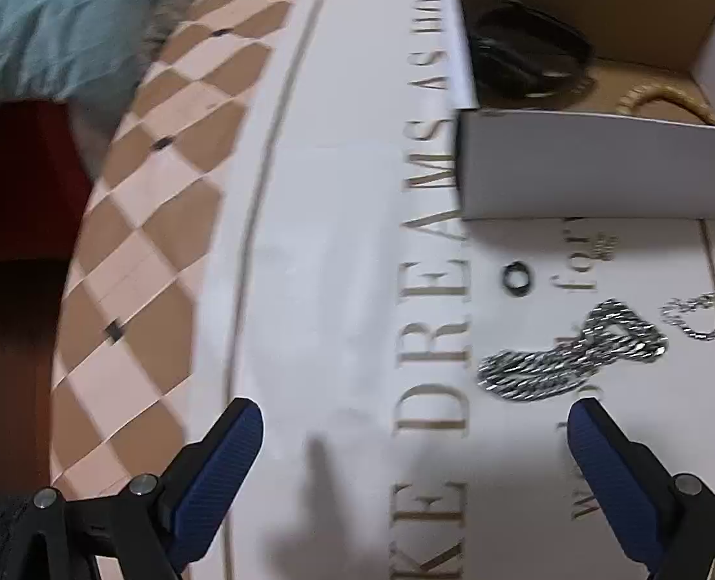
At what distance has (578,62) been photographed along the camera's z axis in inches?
6.76

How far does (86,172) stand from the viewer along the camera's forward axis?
1.154 feet

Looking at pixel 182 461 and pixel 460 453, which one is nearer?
pixel 182 461

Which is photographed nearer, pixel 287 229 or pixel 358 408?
pixel 358 408

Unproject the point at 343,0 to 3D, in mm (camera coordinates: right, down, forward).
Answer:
(-18, -217, 242)

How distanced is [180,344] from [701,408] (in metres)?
0.242

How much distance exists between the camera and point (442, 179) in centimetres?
17.6

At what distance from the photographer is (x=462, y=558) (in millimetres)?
125

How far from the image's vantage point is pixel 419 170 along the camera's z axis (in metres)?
0.180

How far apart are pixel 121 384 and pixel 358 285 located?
0.139 meters

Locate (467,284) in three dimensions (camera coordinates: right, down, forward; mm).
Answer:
(45, -2, 158)

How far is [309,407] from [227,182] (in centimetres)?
12.6

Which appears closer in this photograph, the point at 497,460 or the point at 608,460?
the point at 608,460

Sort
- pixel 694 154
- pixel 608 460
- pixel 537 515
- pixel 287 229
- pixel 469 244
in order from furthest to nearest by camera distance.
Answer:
1. pixel 287 229
2. pixel 469 244
3. pixel 537 515
4. pixel 694 154
5. pixel 608 460

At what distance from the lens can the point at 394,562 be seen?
0.130 m

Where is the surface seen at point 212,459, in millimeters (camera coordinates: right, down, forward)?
(-36, 40, 85)

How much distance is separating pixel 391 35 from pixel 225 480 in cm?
25.3

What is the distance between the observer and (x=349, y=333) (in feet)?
0.534

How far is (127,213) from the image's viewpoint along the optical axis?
216 mm

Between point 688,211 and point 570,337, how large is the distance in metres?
0.091

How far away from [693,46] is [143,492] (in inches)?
12.92

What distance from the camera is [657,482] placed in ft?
0.194

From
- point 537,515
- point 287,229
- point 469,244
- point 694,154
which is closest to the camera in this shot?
point 694,154
